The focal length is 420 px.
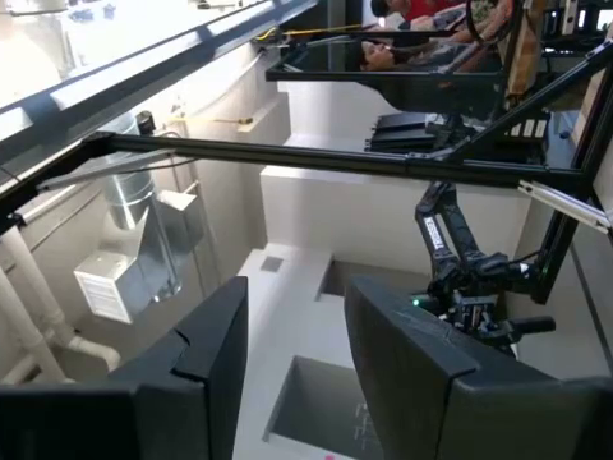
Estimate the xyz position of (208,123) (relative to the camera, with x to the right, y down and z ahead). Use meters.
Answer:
(-0.783, -0.852, 3.258)

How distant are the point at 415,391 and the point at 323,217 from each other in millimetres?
4238

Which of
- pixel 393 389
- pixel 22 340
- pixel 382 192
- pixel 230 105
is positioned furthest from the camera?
pixel 382 192

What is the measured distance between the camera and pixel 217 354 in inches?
2.56

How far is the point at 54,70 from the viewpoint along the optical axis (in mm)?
2021

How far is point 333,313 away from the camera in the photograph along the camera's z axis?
3975 millimetres

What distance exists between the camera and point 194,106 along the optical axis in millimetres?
3056

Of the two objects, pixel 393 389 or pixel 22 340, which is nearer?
pixel 393 389

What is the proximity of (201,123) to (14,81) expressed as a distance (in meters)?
1.453

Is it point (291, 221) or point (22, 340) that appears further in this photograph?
point (291, 221)

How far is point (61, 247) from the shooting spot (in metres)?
2.465

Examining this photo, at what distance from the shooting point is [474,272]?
855mm

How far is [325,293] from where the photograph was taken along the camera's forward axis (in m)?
4.313

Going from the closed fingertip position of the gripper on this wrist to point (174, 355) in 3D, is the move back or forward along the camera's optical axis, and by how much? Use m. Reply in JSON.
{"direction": "back", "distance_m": 0.046}

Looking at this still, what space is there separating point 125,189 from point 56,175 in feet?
6.035

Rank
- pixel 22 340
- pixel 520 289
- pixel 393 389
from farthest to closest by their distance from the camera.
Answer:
pixel 22 340 > pixel 520 289 > pixel 393 389

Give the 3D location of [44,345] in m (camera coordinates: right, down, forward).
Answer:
(-1.470, 0.648, 2.196)

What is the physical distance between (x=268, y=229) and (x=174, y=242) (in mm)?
1413

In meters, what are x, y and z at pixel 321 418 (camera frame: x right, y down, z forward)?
(0.106, 1.456, 3.250)

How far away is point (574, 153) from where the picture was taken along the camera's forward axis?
772mm

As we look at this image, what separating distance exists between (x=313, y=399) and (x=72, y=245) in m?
2.159

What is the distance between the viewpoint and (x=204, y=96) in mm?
3145

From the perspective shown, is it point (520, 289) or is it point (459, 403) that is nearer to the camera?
point (459, 403)

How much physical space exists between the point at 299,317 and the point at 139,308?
154.4cm

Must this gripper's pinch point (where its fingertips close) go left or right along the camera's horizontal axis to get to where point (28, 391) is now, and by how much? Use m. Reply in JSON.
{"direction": "left", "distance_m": 0.024}

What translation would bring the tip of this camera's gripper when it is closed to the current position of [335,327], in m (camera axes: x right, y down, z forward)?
(0.252, 0.874, 3.753)

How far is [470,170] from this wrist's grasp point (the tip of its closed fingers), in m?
0.736
